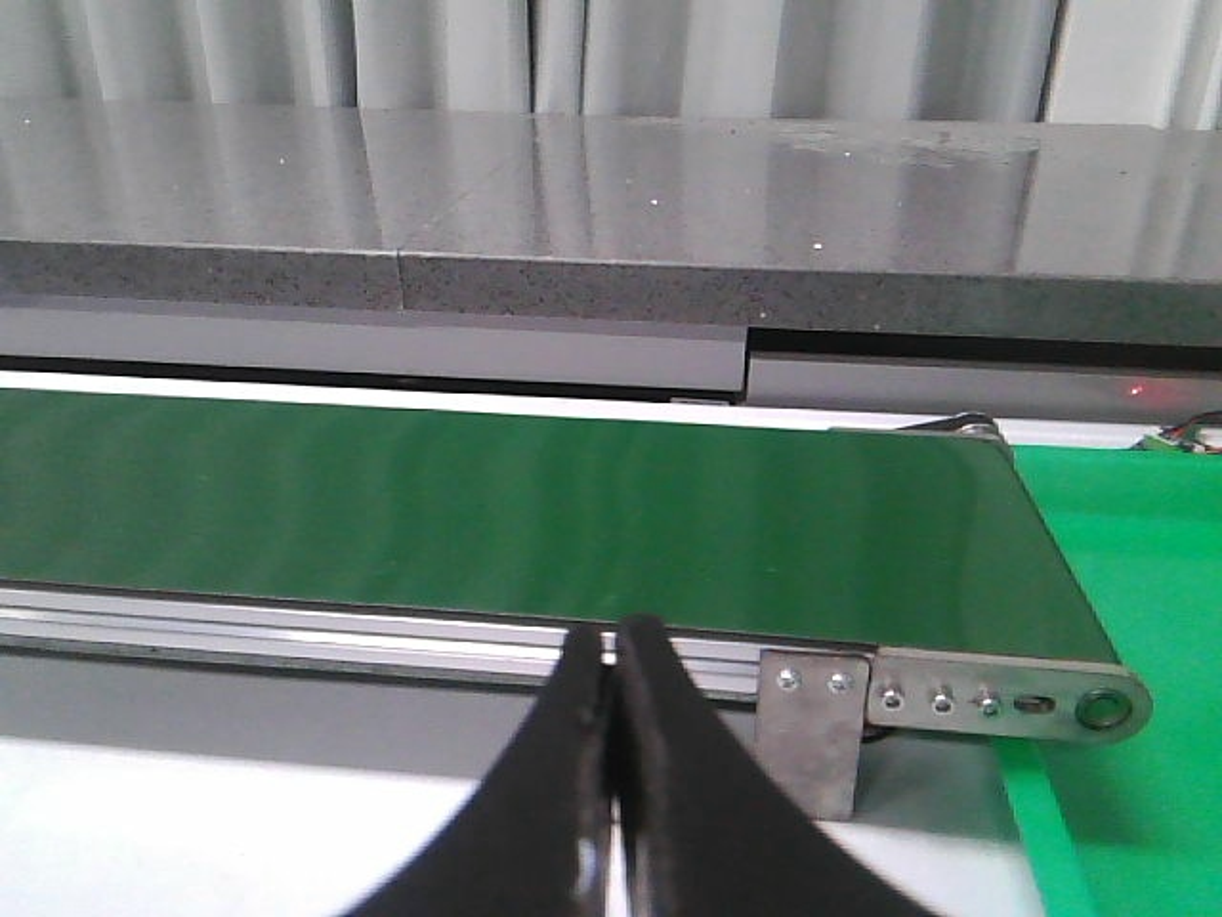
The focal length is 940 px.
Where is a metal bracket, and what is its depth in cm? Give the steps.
Position in the image: (812, 692)
Endpoints: (757, 730), (860, 738)
Span in the image = sqrt((860 - 757)**2 + (738 - 730)**2) = 103 px
Real span ~ 3.3 cm
Depth = focal length * real span / span in the image = 940 * 3.3 / 103 = 30.1 cm
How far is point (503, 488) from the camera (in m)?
0.384
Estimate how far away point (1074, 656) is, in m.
0.292
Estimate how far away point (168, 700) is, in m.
0.376
